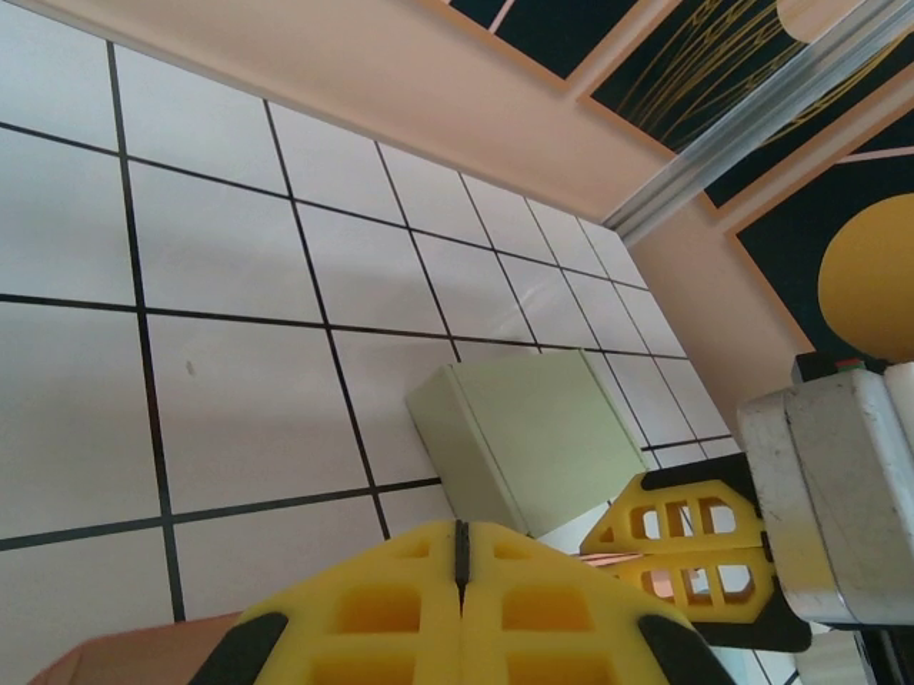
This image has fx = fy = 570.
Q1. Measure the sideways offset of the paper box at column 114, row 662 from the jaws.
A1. Left: 11.2 cm.

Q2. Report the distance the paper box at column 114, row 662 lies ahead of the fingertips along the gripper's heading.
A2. 4.7 cm.

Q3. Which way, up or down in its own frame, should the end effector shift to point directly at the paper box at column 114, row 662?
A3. Down.

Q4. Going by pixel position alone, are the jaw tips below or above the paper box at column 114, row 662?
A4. Above.

